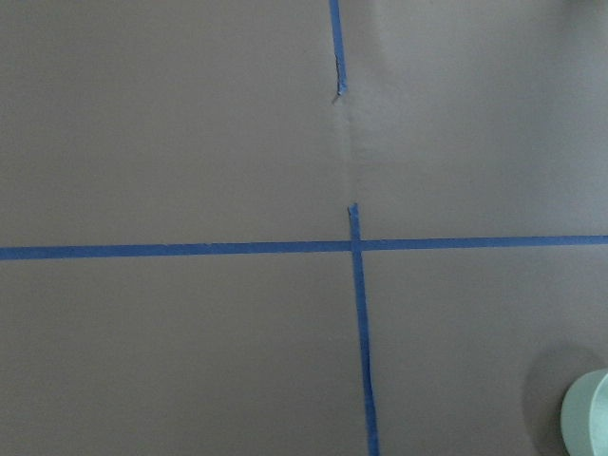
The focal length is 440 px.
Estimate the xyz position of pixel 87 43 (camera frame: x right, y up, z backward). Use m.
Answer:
(-0.195, 0.169, -0.397)

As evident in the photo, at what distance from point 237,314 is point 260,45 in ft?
0.87

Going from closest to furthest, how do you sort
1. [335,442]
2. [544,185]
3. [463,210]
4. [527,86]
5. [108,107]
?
[335,442] → [108,107] → [463,210] → [544,185] → [527,86]

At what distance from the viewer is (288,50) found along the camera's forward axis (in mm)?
446

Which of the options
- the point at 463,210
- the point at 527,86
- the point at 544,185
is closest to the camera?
the point at 463,210

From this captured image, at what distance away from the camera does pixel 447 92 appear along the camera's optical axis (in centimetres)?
48.2

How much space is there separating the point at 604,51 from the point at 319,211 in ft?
1.50

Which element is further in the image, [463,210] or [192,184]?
[463,210]

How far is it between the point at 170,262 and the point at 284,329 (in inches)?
4.34

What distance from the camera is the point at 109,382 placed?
0.33m

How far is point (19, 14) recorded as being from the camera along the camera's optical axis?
38.9 centimetres

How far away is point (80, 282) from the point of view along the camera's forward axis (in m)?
0.35

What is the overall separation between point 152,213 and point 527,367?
378 mm

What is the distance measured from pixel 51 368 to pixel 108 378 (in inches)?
1.62

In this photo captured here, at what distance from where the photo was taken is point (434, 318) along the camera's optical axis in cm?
41.2

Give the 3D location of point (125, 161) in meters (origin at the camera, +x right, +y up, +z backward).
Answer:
(-0.153, 0.059, -0.378)

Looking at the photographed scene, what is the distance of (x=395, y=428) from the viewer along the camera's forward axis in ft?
1.24

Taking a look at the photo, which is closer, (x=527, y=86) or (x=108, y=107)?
(x=108, y=107)

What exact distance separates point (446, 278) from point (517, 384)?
0.12 m

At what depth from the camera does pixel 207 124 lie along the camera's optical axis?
0.41 meters

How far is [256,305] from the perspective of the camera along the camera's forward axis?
0.37 m

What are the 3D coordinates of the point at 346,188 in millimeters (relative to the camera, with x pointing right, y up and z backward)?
(40, 40, -422)

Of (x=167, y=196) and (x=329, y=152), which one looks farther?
(x=329, y=152)
